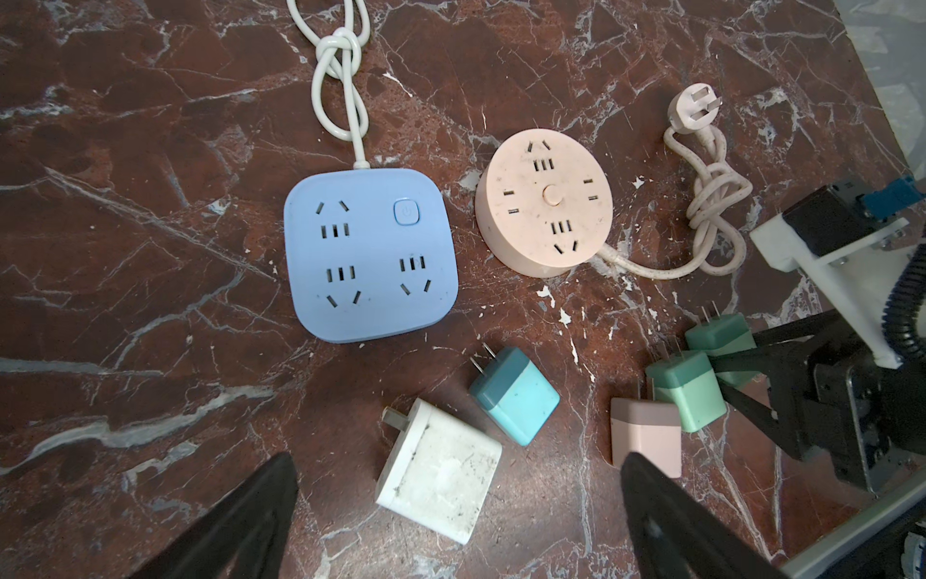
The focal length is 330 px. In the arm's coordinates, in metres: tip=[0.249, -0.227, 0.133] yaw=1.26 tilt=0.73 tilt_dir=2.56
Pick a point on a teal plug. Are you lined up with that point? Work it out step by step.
Teal plug: pixel (683, 377)
Where the gripper would land, going straight down: (417, 425)
Error right in the image: about 0.192 m
Error up in the image: about 0.023 m
Image right, in the arm's axes = (cos(yaw), sin(yaw)) = (cos(1.26), sin(1.26)) = (0.306, 0.952)
Image up, in the arm's axes = (-sin(yaw), cos(yaw)) = (-0.952, 0.306)
Move = error right * image right + error up * image up = 0.192 * (0.306, 0.952) + 0.023 * (-0.952, 0.306) = (0.037, 0.190) m
New position = tip + move = (0.249, -0.227) + (0.037, 0.190) = (0.286, -0.037) m
Distance to move = sqrt(0.037^2 + 0.190^2) = 0.194 m
Lined up (within 0.02 m)? 0.194 >= 0.02, so no
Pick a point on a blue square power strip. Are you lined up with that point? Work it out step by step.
Blue square power strip: pixel (371, 260)
Where the gripper would land, going straight down: (417, 425)
Error right in the image: about -0.030 m
Error up in the image: about 0.088 m
Image right, in the arm's axes = (cos(yaw), sin(yaw)) = (cos(1.26), sin(1.26)) = (0.306, 0.952)
Image up, in the arm's axes = (-sin(yaw), cos(yaw)) = (-0.952, 0.306)
Move = error right * image right + error up * image up = -0.030 * (0.306, 0.952) + 0.088 * (-0.952, 0.306) = (-0.093, -0.002) m
New position = tip + move = (0.249, -0.227) + (-0.093, -0.002) = (0.156, -0.229) m
Distance to move = sqrt((-0.093)^2 + (-0.002)^2) = 0.093 m
Lined up (within 0.02 m)? 0.093 >= 0.02, so no
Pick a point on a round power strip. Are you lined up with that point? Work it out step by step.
Round power strip: pixel (545, 206)
Where the gripper would land, going straight down: (417, 425)
Error right in the image: about 0.088 m
Error up in the image: about 0.135 m
Image right, in the arm's axes = (cos(yaw), sin(yaw)) = (cos(1.26), sin(1.26)) = (0.306, 0.952)
Image up, in the arm's axes = (-sin(yaw), cos(yaw)) = (-0.952, 0.306)
Move = error right * image right + error up * image up = 0.088 * (0.306, 0.952) + 0.135 * (-0.952, 0.306) = (-0.102, 0.125) m
New position = tip + move = (0.249, -0.227) + (-0.102, 0.125) = (0.147, -0.102) m
Distance to move = sqrt((-0.102)^2 + 0.125^2) = 0.161 m
Lined up (within 0.02 m)? 0.161 >= 0.02, so no
